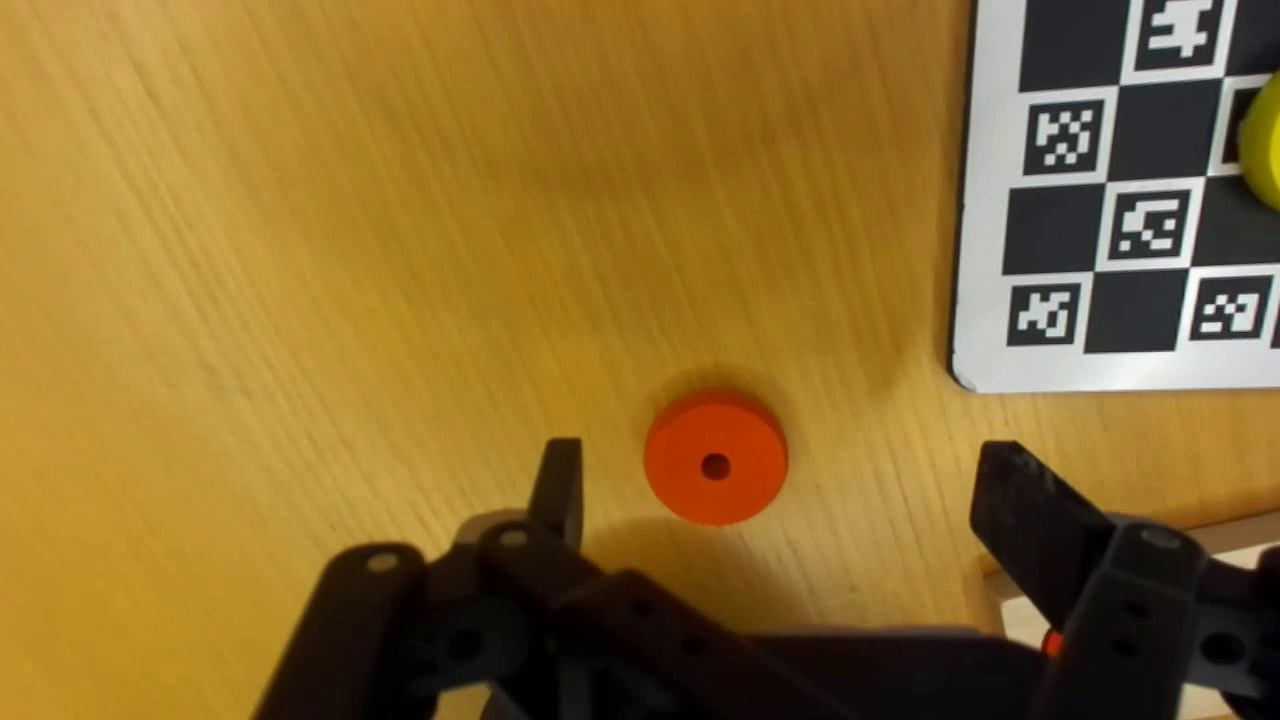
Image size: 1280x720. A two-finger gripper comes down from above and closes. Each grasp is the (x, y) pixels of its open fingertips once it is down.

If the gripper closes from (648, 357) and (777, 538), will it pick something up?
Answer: Yes

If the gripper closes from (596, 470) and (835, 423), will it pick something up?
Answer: Yes

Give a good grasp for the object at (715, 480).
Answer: [[603, 458], [826, 445]]

